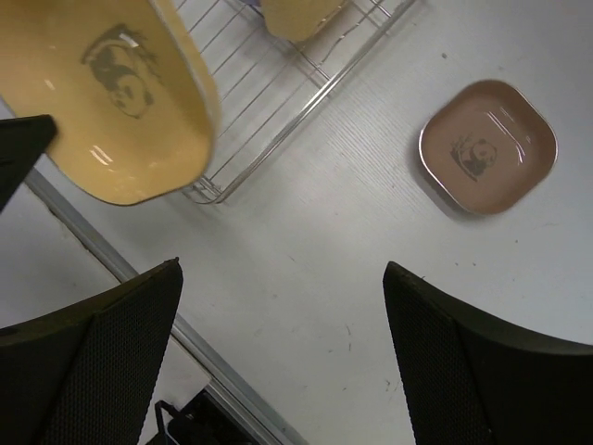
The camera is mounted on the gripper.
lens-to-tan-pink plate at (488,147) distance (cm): 45.4
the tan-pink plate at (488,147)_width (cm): 13.8
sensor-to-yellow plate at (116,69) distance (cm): 22.5
